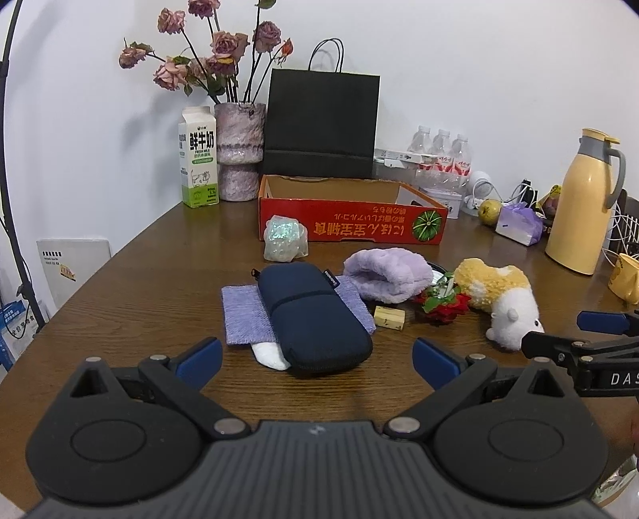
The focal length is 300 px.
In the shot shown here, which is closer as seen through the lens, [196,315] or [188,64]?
[196,315]

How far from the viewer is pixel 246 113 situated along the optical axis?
0.588m

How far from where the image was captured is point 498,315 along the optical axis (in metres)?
0.261

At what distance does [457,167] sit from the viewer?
2.380 feet

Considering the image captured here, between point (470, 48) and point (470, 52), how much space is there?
0.014 metres

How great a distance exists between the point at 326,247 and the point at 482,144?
65.1cm

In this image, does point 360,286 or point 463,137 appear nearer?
point 360,286

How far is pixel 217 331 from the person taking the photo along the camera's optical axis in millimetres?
268

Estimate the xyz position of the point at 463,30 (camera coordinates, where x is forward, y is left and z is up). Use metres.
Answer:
(0.580, -0.421, 0.680)

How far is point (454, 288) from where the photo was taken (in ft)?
0.994

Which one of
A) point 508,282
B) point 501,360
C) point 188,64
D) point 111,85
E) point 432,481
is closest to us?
point 432,481

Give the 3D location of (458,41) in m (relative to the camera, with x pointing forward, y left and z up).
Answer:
(0.599, -0.402, 0.642)

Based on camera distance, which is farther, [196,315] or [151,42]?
[151,42]

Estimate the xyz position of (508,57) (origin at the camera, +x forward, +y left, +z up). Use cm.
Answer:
(60.3, -58.7, 64.2)

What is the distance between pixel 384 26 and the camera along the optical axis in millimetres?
591

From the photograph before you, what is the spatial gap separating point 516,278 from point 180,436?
351 mm

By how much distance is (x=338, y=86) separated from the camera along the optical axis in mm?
583

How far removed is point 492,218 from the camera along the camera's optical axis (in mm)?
652

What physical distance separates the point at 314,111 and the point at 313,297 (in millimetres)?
512

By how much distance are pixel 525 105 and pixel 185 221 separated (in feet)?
3.369

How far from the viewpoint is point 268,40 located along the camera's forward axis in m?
0.465

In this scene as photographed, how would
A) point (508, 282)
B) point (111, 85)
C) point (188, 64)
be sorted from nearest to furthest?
point (508, 282)
point (188, 64)
point (111, 85)

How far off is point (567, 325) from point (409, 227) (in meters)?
0.306
